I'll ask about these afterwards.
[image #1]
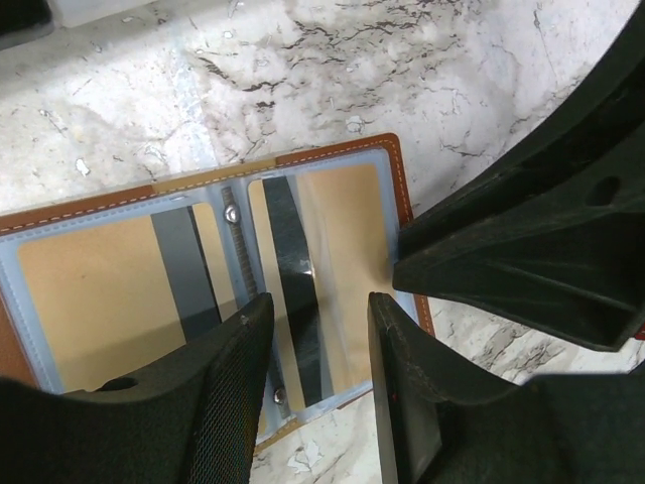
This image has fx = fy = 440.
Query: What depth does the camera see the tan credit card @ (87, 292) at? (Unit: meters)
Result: Approx. 0.132 metres
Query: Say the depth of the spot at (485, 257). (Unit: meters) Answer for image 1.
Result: Approx. 0.147 metres
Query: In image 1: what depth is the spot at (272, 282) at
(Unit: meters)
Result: Approx. 0.159 metres
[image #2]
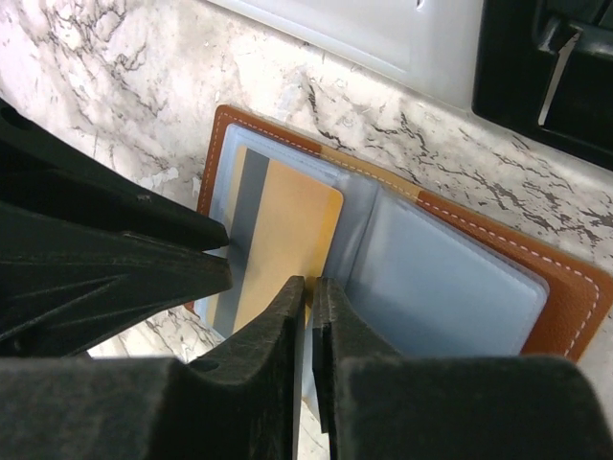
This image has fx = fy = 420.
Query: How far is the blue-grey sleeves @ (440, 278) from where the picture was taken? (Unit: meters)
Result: Approx. 0.127 metres
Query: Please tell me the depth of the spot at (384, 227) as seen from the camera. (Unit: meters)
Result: Approx. 0.138 metres
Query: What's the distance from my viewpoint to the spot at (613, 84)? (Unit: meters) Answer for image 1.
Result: Approx. 0.119 metres
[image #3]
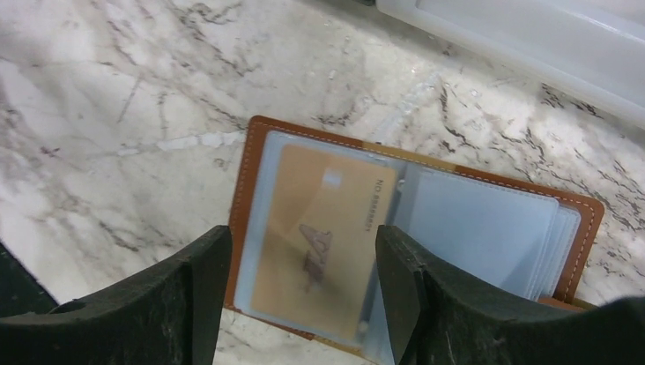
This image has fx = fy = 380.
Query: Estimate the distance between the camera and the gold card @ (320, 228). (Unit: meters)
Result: Approx. 0.180 metres
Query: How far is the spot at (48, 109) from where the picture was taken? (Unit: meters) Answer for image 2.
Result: Approx. 0.288 metres
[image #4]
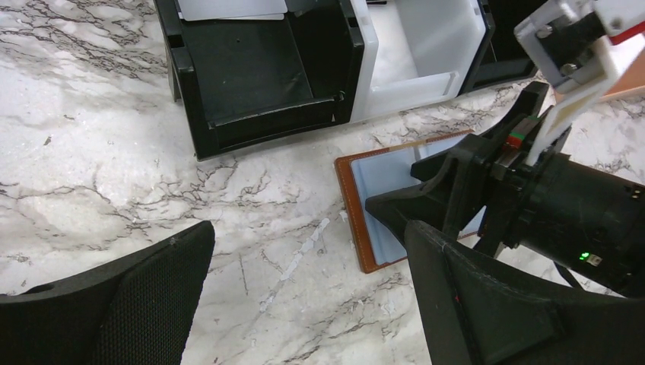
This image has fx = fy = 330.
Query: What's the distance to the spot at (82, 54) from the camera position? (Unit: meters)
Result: Approx. 0.223 metres
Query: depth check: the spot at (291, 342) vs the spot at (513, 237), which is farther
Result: The spot at (291, 342)
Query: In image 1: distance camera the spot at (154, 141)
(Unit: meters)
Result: Approx. 0.142 metres
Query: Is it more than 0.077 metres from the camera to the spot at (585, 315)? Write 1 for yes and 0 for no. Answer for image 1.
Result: 1
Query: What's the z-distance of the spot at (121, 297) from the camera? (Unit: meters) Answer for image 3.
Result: Approx. 0.079 metres
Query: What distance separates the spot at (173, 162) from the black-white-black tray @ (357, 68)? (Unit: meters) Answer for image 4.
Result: Approx. 0.148 metres
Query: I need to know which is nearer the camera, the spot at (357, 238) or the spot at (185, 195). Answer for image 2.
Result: The spot at (357, 238)
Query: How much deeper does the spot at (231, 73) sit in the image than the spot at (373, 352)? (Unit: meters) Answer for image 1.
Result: Approx. 0.021 metres
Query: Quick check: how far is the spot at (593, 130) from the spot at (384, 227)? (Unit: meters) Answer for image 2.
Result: Approx. 0.071 metres
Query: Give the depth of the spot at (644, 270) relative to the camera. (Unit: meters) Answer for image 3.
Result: Approx. 0.156 metres
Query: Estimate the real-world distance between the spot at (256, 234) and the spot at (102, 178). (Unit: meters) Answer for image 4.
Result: Approx. 0.112 metres
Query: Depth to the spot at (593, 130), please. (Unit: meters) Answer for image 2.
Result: Approx. 0.075 metres
